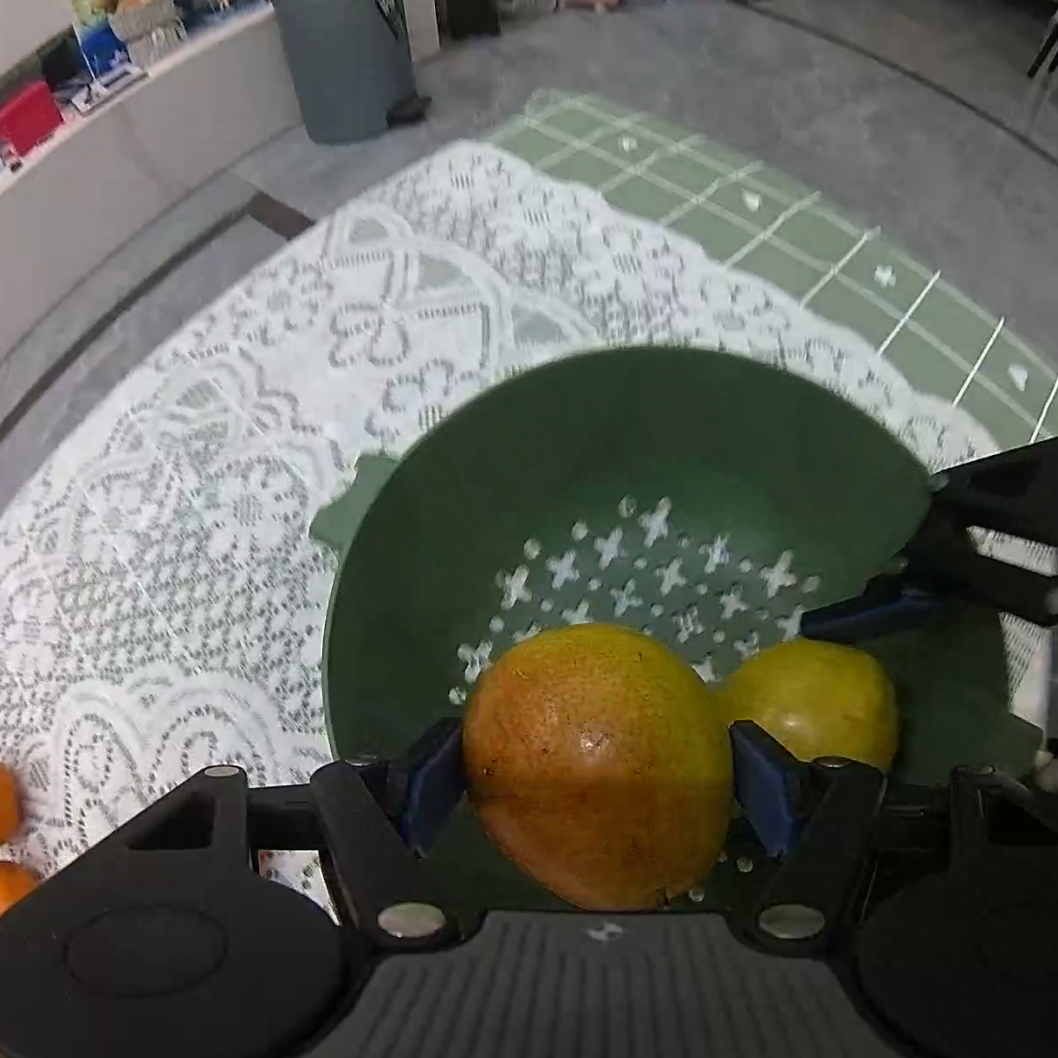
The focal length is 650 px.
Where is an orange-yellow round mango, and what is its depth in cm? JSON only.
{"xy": [600, 763], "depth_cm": 11.6}
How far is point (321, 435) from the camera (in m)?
0.282
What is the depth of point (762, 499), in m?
0.242
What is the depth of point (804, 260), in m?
0.337
